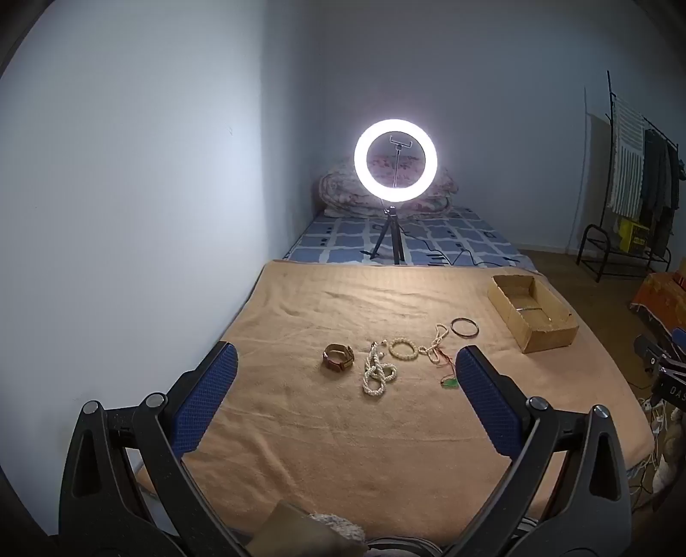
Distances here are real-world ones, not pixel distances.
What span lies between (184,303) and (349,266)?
527 mm

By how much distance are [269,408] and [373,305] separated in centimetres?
36.7

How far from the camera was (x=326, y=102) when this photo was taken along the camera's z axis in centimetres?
154.4

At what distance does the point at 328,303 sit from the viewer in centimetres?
66.9

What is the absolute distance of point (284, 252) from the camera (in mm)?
1001

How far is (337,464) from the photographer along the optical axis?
0.992ft

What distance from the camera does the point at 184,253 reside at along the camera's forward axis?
43.3 cm

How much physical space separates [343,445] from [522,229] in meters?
2.180

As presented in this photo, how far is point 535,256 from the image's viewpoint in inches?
68.43

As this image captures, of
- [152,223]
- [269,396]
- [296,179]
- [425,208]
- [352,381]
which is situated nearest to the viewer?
[152,223]

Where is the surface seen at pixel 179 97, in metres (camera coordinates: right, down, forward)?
(-0.297, -0.315, 0.332)

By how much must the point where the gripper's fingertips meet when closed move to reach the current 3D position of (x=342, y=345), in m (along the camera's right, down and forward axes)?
(0.000, 0.110, 0.374)

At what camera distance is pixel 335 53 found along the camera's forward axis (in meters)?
1.364

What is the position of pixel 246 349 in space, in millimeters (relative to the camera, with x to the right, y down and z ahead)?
(-201, 164, 509)

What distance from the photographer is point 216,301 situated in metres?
0.549

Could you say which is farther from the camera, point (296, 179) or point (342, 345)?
point (296, 179)

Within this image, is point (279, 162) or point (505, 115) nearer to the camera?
point (279, 162)

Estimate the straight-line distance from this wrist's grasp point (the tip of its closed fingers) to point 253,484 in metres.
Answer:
0.318

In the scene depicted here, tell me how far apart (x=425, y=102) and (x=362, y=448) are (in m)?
1.899

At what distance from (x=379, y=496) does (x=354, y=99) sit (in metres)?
1.933

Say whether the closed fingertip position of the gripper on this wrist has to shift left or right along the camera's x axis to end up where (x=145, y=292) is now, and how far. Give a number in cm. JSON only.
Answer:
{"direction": "left", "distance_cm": 31.3}

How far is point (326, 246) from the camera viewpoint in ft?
3.487

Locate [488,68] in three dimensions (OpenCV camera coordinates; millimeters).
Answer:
(1043, -1457, 1265)

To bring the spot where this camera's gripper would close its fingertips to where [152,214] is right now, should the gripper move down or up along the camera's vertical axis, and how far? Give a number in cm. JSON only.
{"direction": "up", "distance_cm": 12.6}

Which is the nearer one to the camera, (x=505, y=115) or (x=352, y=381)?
(x=352, y=381)

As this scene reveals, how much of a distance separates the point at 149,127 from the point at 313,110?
114.5 centimetres

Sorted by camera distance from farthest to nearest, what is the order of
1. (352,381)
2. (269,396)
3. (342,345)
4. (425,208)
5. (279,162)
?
1. (425,208)
2. (279,162)
3. (342,345)
4. (352,381)
5. (269,396)
